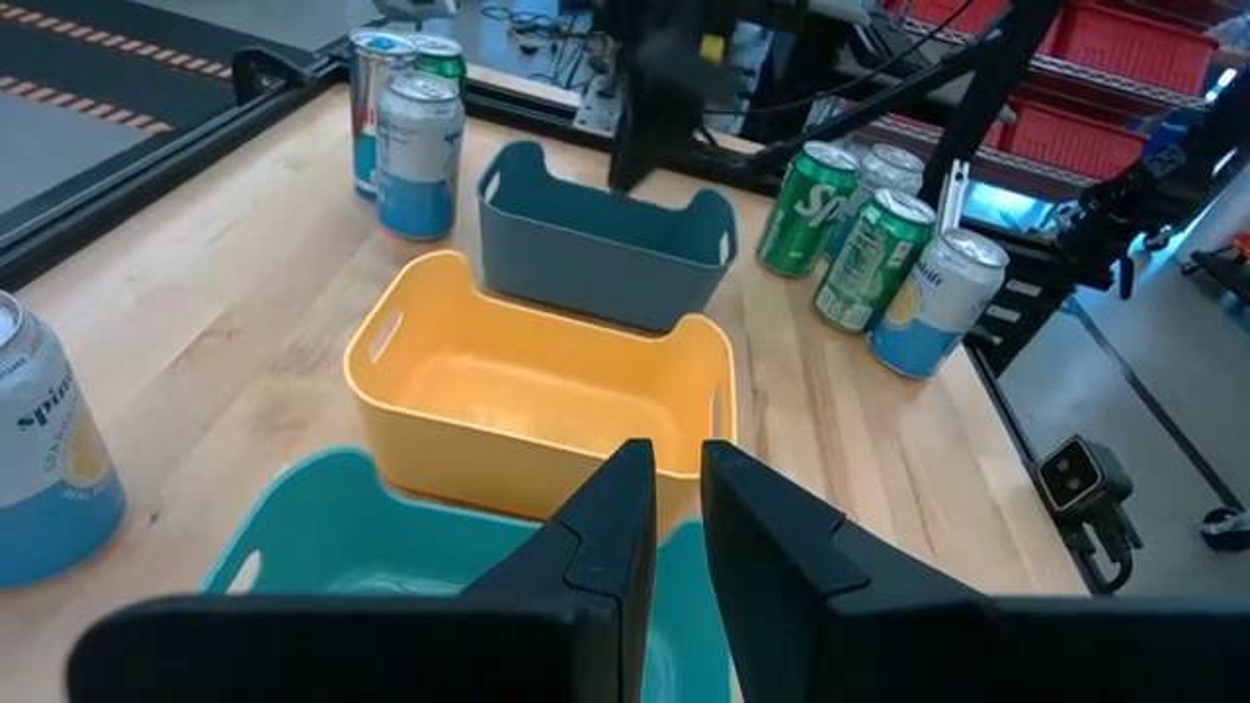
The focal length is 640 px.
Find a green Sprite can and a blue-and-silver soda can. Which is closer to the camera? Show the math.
Green Sprite can: at (440, 57), depth ≈ 52.9 cm
Blue-and-silver soda can: at (418, 108), depth ≈ 47.0 cm
Depths: 47.0 < 52.9
Answer: blue-and-silver soda can
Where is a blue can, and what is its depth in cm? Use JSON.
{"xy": [63, 496], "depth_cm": 25.9}
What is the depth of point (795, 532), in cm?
6.9
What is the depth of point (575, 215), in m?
0.570
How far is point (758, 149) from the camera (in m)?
0.888
